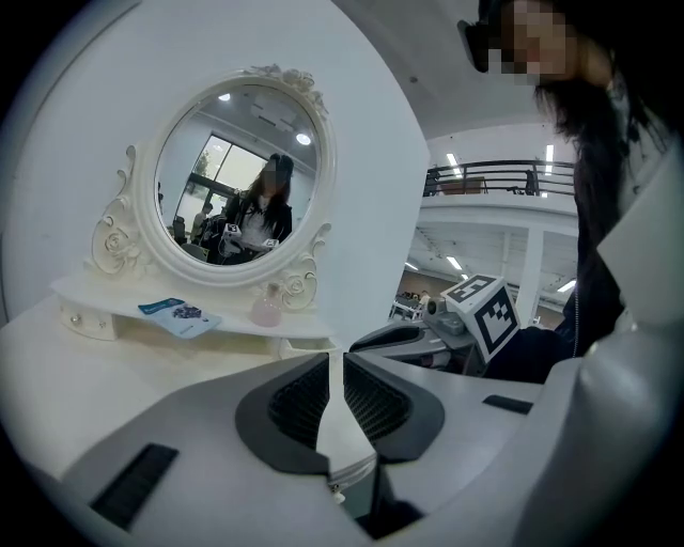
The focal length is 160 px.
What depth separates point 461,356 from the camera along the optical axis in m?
0.128

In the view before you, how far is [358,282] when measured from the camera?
69.8 centimetres

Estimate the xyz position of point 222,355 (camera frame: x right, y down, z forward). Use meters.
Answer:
(-0.281, 0.197, 0.311)

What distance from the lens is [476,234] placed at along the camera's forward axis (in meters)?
2.517

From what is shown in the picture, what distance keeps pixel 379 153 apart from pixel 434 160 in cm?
508.4

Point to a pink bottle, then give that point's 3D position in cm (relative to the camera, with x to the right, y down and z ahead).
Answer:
[264, 310], at (-18.5, 9.1, 36.6)

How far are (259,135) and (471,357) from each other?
652 mm

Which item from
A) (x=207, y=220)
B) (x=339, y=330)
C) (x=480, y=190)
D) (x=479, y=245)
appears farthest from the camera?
(x=479, y=245)

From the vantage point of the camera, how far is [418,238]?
3.889 m

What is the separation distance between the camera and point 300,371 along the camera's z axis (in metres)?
0.086

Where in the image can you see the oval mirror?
(241,176)

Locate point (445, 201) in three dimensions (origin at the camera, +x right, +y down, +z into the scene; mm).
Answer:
(1784, -1230, 2339)

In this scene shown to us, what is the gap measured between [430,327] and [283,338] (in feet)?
1.081

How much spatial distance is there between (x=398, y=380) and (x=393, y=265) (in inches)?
33.01

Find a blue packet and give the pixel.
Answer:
[176, 313]

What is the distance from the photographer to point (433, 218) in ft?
8.426

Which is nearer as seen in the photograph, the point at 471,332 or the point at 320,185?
the point at 471,332

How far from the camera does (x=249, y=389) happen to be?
2.46 inches

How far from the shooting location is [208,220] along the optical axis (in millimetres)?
346

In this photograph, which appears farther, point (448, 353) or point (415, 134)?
point (415, 134)
